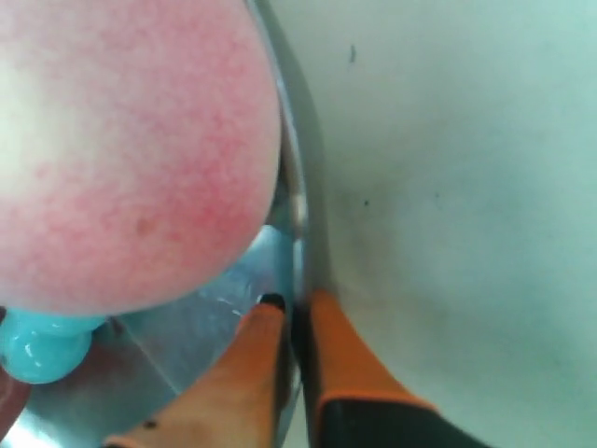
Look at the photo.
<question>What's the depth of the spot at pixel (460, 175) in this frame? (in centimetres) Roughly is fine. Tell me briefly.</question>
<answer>The depth of the spot at pixel (460, 175) is 11 cm.</answer>
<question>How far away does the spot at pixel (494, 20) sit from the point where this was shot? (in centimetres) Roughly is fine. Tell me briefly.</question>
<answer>The spot at pixel (494, 20) sits 10 cm from the camera.</answer>
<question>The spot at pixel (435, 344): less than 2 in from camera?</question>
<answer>no</answer>
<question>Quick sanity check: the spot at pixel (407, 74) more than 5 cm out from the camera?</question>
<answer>yes</answer>
